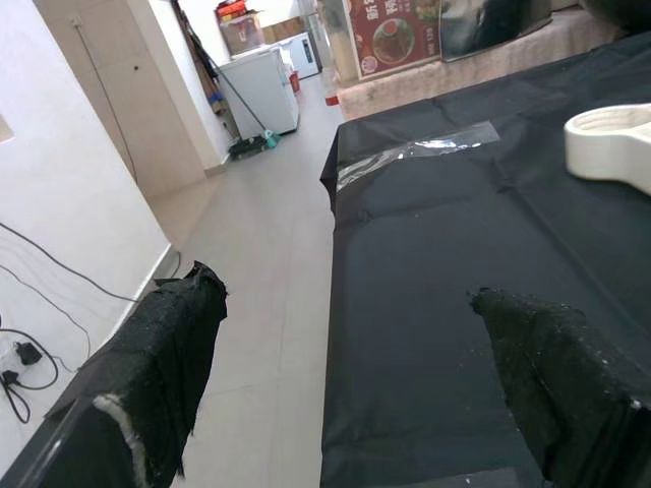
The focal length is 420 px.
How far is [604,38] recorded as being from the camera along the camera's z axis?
2.441 ft

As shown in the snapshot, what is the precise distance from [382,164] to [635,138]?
0.731 feet

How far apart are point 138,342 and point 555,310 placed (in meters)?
0.074

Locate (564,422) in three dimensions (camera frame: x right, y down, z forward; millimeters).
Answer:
(39, 30, 70)

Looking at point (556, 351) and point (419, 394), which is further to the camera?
point (419, 394)

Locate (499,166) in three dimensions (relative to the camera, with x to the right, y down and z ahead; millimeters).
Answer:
(147, -67, 362)

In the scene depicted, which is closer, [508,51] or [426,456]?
[426,456]

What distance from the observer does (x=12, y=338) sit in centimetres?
112.6

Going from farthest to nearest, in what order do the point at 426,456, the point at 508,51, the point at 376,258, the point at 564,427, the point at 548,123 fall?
1. the point at 508,51
2. the point at 548,123
3. the point at 376,258
4. the point at 426,456
5. the point at 564,427

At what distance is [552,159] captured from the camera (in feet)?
1.134

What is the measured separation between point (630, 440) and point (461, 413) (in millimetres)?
123

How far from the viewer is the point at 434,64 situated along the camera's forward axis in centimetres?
88.1

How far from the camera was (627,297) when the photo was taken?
202 millimetres

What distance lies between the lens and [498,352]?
93 millimetres

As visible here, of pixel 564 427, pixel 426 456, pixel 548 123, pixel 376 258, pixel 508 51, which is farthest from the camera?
pixel 508 51

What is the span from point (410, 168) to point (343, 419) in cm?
28.4

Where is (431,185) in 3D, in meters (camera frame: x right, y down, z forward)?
(0.089, -0.051, 0.367)

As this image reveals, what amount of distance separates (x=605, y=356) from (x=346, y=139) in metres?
0.528

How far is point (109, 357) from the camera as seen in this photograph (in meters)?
0.064

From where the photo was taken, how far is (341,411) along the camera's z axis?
0.192 meters

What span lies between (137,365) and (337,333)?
0.183m

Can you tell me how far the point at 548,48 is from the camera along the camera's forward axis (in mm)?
860

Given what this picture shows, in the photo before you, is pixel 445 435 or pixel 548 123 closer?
pixel 445 435
